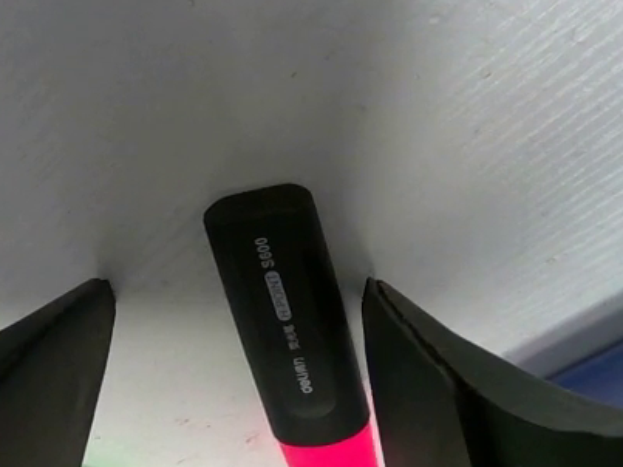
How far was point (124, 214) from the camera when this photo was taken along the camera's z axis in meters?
0.133

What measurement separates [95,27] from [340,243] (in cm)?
7.1

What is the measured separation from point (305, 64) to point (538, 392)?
0.230 ft

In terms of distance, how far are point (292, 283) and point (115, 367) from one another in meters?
0.063

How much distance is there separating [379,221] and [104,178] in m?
0.062

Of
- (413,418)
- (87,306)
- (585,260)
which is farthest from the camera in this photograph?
(585,260)

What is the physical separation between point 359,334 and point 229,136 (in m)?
0.066

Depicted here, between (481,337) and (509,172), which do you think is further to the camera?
(481,337)

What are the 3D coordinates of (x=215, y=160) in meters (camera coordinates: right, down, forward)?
(-0.020, -0.016, 0.127)

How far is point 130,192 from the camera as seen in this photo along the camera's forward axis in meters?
0.130

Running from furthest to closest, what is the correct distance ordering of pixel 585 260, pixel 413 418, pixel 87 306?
pixel 585 260, pixel 87 306, pixel 413 418

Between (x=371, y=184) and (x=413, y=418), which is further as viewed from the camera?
(x=371, y=184)

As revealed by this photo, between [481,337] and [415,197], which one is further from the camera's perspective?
[481,337]

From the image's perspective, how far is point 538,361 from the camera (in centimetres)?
17.4

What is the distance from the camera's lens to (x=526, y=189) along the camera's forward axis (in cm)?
13.8

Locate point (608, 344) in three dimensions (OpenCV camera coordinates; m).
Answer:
(0.080, 0.030, 0.171)

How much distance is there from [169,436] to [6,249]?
0.080 m

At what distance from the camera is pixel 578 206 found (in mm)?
142

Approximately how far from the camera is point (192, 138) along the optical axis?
123 mm

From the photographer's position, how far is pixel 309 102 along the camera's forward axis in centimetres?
12.1

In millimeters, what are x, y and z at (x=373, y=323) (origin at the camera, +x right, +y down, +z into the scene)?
(14, 20, 137)

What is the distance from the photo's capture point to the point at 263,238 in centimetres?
12.9

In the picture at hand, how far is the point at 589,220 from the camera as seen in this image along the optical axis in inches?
5.71
